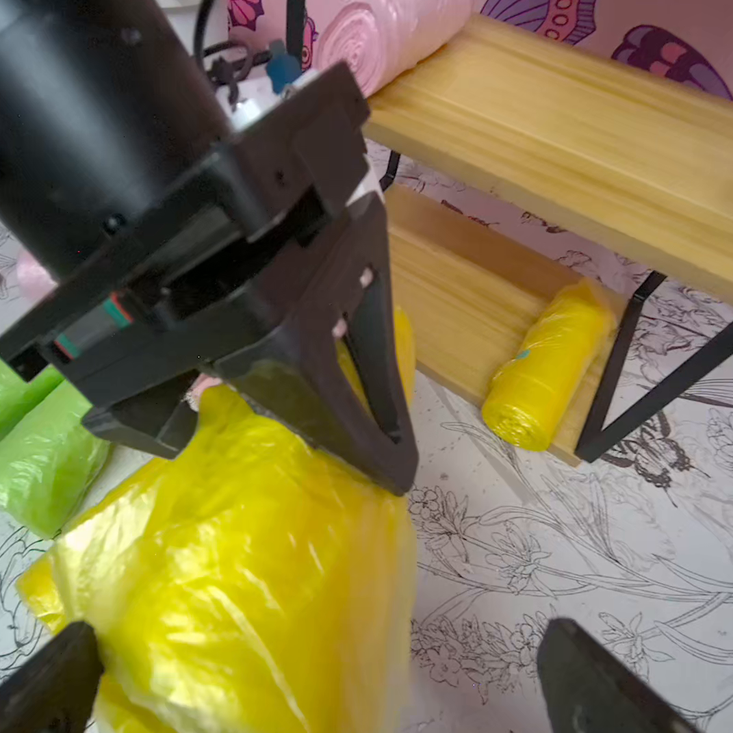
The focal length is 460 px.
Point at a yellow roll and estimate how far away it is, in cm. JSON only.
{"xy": [532, 389], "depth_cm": 33.5}
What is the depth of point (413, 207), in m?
0.504
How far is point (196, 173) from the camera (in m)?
0.069
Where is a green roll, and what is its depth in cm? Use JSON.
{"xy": [39, 469], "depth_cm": 28.2}
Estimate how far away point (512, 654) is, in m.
0.289
